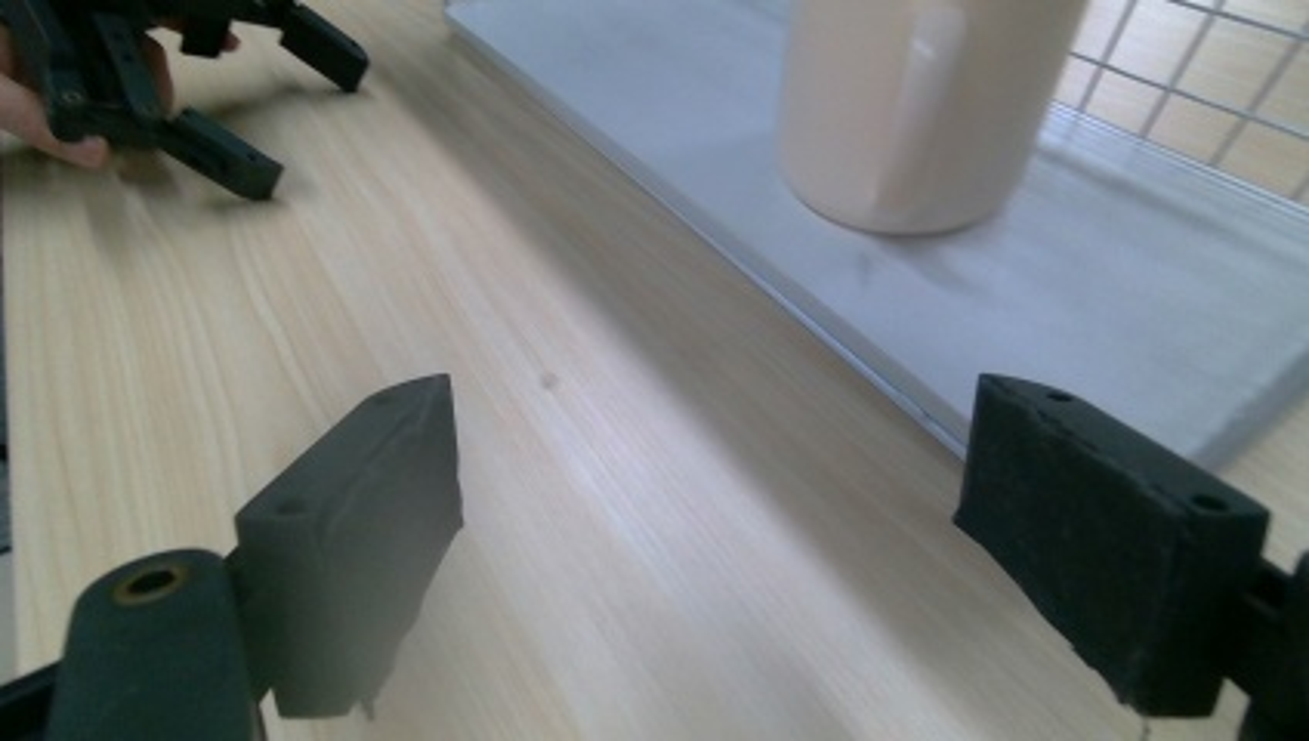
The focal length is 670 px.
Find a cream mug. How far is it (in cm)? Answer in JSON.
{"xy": [921, 81], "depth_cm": 17.2}
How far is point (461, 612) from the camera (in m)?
0.17
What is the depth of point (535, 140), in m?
0.30
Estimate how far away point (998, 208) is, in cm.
22.5
